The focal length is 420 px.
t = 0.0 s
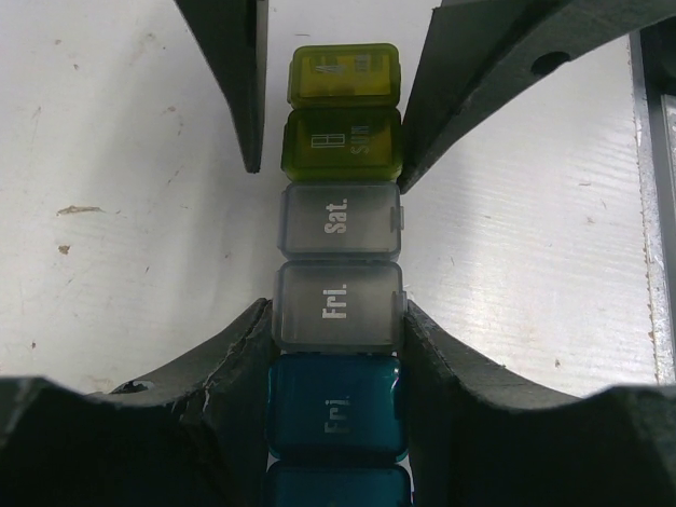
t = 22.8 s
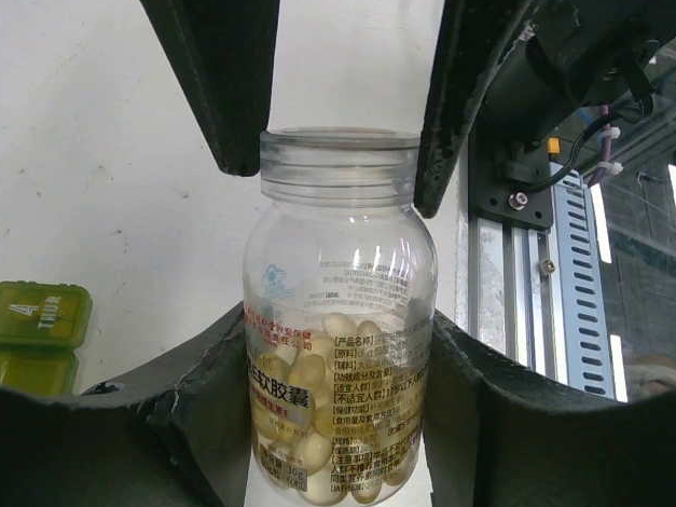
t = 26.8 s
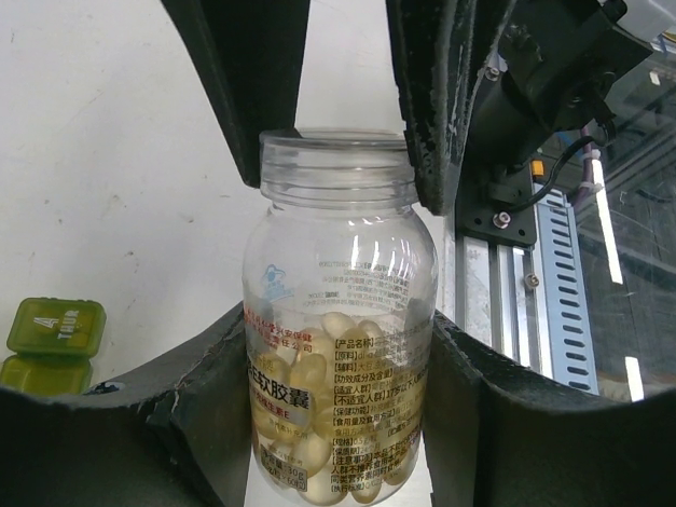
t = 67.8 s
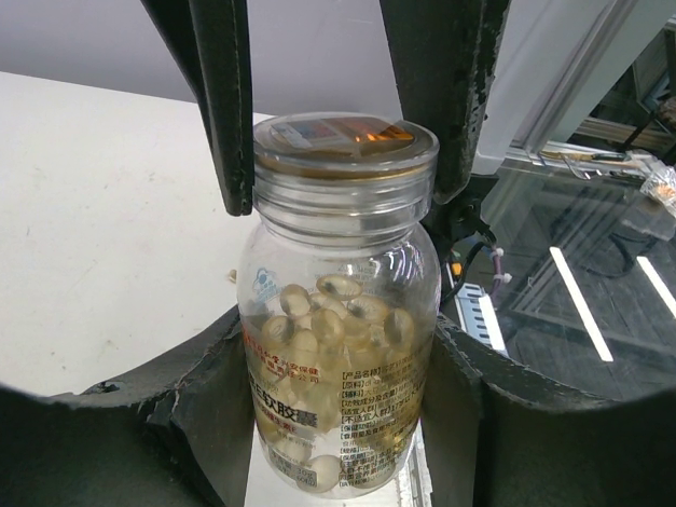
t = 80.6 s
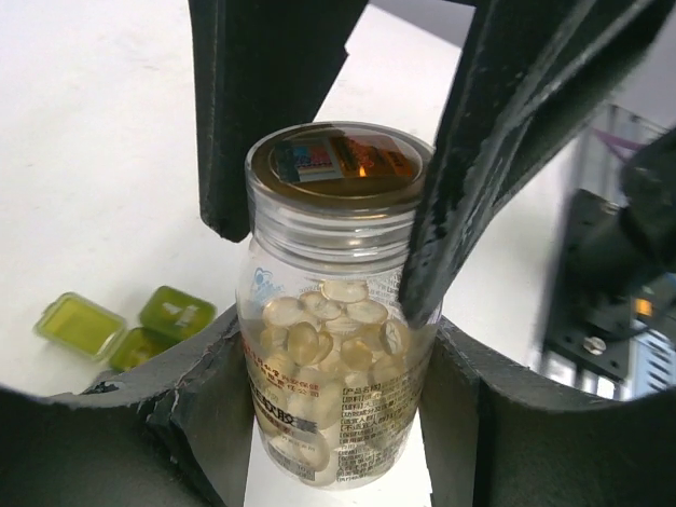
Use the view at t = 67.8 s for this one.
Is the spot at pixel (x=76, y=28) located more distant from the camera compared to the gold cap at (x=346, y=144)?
Yep.
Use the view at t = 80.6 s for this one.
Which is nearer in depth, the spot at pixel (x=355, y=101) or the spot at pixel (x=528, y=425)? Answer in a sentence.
It's the spot at pixel (x=528, y=425).
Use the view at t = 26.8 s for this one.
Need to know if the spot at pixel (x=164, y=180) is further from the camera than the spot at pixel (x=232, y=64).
Yep.
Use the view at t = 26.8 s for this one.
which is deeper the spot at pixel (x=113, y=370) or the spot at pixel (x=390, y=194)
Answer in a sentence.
I'd go with the spot at pixel (x=113, y=370).
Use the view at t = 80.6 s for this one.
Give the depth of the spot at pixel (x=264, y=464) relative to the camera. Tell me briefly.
About 9.6 inches from the camera.
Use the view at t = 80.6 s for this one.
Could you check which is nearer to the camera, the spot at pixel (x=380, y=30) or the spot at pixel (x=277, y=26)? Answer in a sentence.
The spot at pixel (x=277, y=26) is in front.
